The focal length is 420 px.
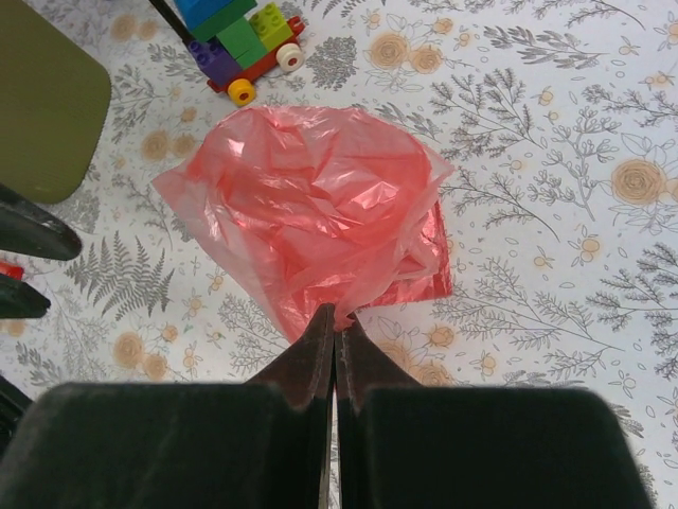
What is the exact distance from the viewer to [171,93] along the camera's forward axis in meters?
0.50

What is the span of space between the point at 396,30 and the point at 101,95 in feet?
1.20

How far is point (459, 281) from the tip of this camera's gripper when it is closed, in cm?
25.0

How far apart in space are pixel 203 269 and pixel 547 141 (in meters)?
0.36

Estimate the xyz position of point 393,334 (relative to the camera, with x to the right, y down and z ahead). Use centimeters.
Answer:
(5.0, 6.9, 38.3)

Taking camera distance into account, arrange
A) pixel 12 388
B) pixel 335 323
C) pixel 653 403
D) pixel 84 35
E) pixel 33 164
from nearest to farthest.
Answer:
pixel 335 323
pixel 653 403
pixel 33 164
pixel 12 388
pixel 84 35

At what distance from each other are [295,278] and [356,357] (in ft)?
0.20

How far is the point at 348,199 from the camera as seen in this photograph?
0.472ft

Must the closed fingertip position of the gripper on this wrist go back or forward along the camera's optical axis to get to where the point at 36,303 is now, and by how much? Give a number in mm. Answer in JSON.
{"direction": "back", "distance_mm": 39}

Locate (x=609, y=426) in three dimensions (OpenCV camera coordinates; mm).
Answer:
(21, 13, 32)

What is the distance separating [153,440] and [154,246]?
48.2cm

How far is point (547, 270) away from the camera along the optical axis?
355 millimetres

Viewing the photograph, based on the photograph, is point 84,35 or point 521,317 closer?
point 521,317

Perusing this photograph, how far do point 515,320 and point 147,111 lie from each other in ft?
1.55

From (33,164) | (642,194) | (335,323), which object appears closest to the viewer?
(335,323)

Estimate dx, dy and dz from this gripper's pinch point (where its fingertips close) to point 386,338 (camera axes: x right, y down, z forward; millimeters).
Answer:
(44, 54, 235)

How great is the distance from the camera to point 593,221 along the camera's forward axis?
35.1cm

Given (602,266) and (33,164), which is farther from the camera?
(33,164)

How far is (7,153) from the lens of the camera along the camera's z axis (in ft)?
1.40

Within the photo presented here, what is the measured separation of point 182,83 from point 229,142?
1.367ft

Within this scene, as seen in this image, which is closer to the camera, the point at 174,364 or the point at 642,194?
the point at 642,194

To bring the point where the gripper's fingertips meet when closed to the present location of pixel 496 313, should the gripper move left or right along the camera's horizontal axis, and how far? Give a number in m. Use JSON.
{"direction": "right", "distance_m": 0.138}

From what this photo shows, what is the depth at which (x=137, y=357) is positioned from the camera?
1.496 ft

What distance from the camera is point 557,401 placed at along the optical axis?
0.03 meters

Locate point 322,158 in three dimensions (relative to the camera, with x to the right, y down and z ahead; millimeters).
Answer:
(-6, -35, 145)

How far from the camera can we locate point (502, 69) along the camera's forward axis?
0.39 meters

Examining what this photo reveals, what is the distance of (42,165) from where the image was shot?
46.5 centimetres
